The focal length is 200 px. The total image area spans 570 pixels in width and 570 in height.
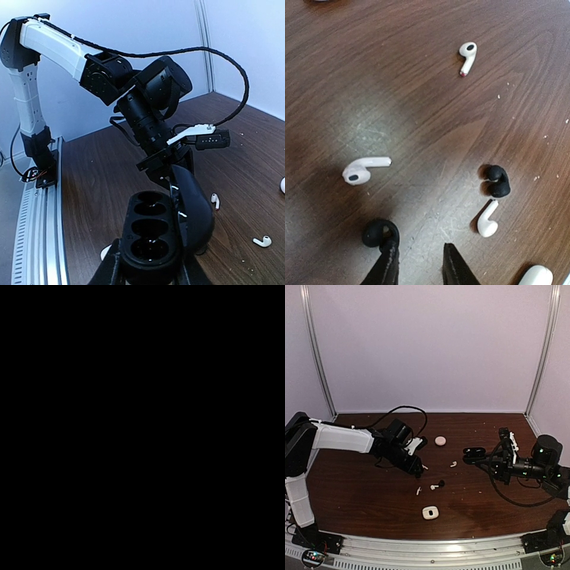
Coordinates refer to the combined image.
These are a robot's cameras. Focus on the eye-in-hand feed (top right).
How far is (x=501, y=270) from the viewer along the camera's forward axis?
0.513 feet

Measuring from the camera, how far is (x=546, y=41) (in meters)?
0.230

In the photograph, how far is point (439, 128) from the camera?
15.0 centimetres

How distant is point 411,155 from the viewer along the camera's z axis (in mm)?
139

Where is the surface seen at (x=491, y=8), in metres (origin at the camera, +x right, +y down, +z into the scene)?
(0.078, -0.161, 0.196)

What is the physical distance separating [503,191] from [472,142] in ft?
0.155

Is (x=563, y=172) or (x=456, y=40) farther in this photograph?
(x=563, y=172)

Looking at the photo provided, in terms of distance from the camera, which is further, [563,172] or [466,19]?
[563,172]

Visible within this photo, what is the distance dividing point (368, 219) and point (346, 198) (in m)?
0.020

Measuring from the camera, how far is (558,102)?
0.216 meters

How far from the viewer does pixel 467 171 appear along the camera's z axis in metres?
0.154

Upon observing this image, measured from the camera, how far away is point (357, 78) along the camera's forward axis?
132mm

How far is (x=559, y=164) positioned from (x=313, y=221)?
25.2 centimetres

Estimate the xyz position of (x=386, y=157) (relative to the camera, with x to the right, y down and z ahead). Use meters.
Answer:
(-0.028, 0.010, 0.132)

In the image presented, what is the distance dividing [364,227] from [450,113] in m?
0.106

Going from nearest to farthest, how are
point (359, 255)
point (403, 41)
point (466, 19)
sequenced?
point (359, 255) < point (403, 41) < point (466, 19)

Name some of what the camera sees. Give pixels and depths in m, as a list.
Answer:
- black earbud (379,233): 0.119 m

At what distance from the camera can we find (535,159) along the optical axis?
185 mm
